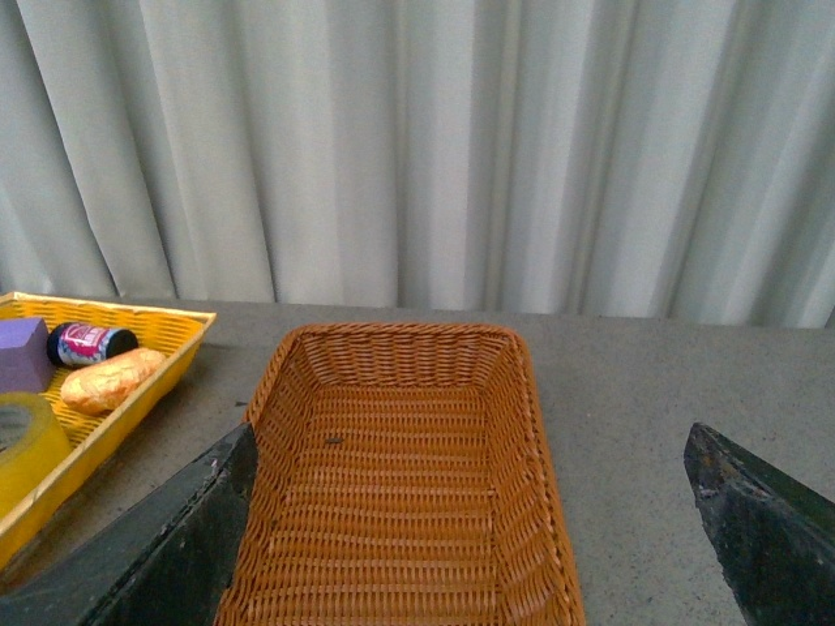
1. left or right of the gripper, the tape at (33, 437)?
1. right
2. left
2
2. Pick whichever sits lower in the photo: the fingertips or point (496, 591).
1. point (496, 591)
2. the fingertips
1
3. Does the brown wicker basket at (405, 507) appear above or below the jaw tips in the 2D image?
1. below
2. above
1
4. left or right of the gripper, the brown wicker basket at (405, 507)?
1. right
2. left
2
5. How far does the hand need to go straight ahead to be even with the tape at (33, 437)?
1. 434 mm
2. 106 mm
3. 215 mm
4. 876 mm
3
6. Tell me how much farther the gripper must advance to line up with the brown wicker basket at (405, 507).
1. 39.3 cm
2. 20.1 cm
2
